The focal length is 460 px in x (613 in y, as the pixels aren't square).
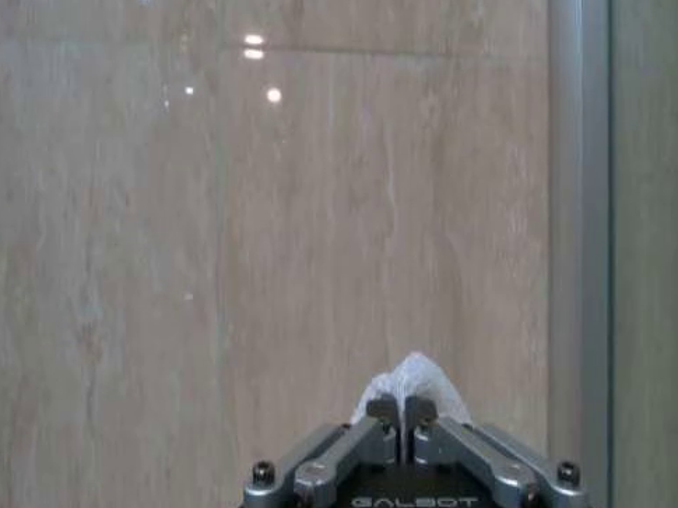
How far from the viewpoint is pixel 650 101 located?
14.20 inches

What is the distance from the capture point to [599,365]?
31.5 centimetres

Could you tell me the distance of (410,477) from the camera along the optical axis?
5.50 inches

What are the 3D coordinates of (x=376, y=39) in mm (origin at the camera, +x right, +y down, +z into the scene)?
(30, -126, 353)

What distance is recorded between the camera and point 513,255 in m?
0.35

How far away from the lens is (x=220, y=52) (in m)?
0.35

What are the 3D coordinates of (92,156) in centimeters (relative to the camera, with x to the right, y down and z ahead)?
(-18.0, -5.4, 34.7)

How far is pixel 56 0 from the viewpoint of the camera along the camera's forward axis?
348 mm

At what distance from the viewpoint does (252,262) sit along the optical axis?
13.72 inches

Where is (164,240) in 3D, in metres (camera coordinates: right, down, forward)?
(-0.129, -0.008, 0.347)

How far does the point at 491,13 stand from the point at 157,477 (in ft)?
1.23

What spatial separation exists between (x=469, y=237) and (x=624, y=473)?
203 millimetres

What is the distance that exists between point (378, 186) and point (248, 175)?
0.326 feet

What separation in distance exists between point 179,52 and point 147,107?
0.04 metres

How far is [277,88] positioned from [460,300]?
188 mm

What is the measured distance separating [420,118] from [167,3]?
202 mm

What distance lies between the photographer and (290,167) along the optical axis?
13.78 inches

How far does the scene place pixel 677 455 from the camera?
36.3cm
